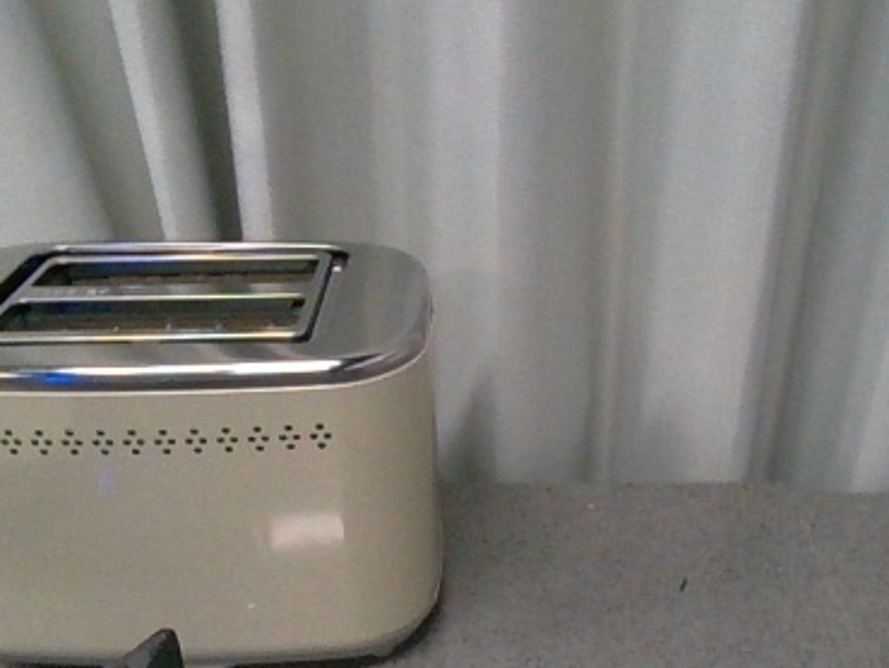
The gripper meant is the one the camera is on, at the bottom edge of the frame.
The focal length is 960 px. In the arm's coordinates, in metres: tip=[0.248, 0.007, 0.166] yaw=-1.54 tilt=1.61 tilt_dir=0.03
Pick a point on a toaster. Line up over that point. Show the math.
Toaster: at (154, 436)
Where the gripper would land: below the picture
Gap right in the picture ≈ -0.149 m
Gap up in the picture ≈ 0.284 m
Picture right, in the arm's axes = (cos(yaw), sin(yaw)) = (cos(-1.54), sin(-1.54)) = (0.031, -1.000)
Picture up, in the arm's axes = (-sin(yaw), cos(yaw)) = (1.000, 0.031)
Move = gap right × picture right + gap up × picture up = -0.149 × (0.031, -1.000) + 0.284 × (1.000, 0.031) = (0.279, 0.158) m
New position = tip + move = (0.248, 0.007) + (0.279, 0.158) = (0.527, 0.165) m
Length of the move = √(0.279² + 0.158²) = 0.321 m
Already lined up (within 0.02 m)? 0.321 ≥ 0.02, so no
